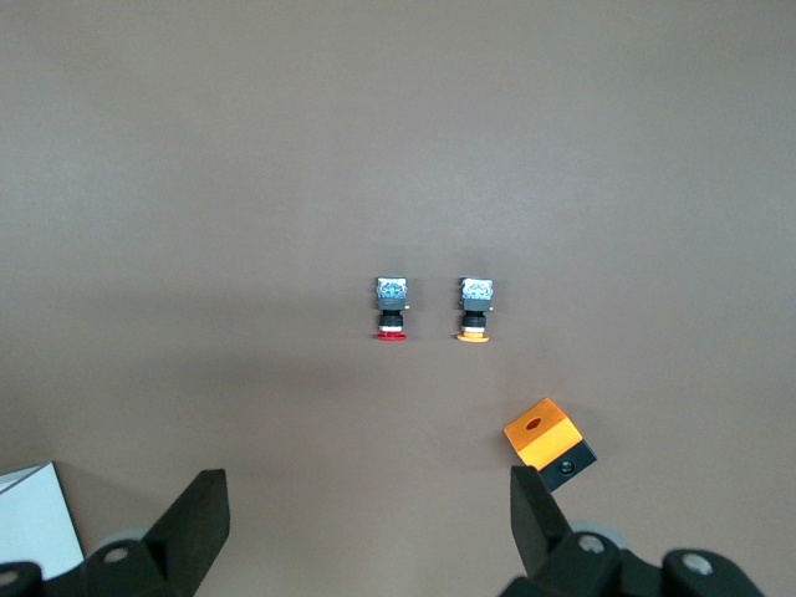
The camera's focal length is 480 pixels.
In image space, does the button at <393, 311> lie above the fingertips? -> Yes.
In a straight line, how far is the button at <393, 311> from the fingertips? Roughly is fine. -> Approximately 43 centimetres.
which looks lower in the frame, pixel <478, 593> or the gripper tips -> Pixel <478, 593>.
